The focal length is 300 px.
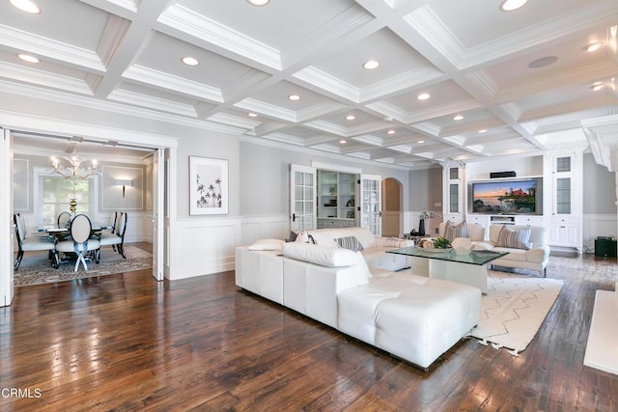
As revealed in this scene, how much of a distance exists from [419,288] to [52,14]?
3.89 m

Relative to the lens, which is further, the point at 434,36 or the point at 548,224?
the point at 548,224

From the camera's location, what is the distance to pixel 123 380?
81.3 inches

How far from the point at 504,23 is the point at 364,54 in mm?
1187

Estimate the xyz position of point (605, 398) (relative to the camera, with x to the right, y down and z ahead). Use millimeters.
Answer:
(1870, 1217, 1861)

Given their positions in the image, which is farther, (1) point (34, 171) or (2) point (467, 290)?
(1) point (34, 171)

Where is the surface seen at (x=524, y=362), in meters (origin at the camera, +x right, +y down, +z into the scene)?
(1.68, 1.22, 2.30)

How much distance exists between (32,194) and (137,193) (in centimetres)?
248

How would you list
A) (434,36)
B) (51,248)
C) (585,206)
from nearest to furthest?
(434,36), (51,248), (585,206)

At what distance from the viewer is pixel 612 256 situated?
6492mm

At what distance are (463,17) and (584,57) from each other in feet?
5.37

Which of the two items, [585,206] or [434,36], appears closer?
[434,36]

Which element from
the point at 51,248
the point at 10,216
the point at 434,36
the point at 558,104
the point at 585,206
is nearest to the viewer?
the point at 434,36

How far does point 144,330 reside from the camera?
2.89m

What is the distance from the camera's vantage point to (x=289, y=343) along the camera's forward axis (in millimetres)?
2605

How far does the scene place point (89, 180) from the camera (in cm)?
869

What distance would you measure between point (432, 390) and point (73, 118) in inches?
196

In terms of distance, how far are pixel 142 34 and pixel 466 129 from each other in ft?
17.3

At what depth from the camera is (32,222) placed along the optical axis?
7.88 meters

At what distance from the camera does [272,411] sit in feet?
5.74

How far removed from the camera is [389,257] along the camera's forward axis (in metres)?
5.00

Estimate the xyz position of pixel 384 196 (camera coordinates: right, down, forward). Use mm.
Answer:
(3044, -388, 11867)

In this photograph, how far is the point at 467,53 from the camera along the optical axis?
2.90m
